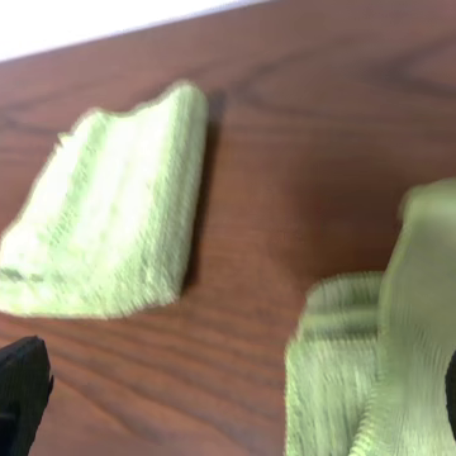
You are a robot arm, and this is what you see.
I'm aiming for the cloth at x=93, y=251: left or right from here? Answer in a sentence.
That's left.
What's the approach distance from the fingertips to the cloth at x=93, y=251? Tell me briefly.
16.7 centimeters more.
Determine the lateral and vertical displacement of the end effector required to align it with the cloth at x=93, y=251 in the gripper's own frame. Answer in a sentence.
Go 10.2 centimeters to the left and 5.7 centimeters down.
